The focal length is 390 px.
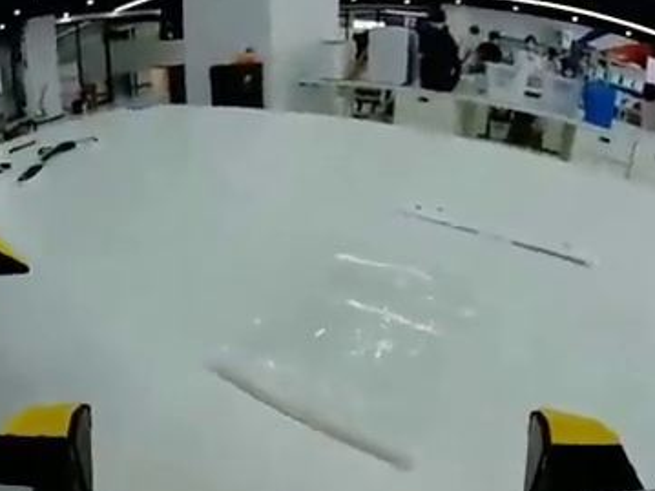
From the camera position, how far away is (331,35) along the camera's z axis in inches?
111.86

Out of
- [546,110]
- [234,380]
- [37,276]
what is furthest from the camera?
[546,110]

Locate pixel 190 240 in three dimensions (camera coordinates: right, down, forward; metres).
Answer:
(-0.176, -0.006, 0.474)

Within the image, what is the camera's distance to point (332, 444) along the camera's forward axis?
0.233 m

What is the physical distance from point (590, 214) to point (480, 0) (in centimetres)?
567.1

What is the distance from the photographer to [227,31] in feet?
8.164

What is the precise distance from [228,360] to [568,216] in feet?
1.982

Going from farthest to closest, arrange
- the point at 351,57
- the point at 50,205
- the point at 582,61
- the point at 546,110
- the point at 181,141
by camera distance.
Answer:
the point at 582,61, the point at 351,57, the point at 546,110, the point at 181,141, the point at 50,205

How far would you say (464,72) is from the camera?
224.8cm

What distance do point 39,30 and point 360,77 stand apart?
5180 mm

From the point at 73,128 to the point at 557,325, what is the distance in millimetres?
1613

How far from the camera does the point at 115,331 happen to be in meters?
0.312

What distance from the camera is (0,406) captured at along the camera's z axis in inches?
8.19

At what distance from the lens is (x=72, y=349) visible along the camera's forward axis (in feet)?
0.927

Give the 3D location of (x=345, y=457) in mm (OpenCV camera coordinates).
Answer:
(13, 138, 225)

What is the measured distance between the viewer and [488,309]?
36.7 cm

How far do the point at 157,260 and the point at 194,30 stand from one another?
116.46 inches

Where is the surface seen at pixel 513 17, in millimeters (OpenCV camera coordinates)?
(2864, -3378, 4567)

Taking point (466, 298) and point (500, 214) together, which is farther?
point (500, 214)

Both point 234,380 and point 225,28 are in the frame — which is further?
point 225,28

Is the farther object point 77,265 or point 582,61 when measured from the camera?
point 582,61

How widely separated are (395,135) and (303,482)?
3.246 ft

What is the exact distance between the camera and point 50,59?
4.234 metres
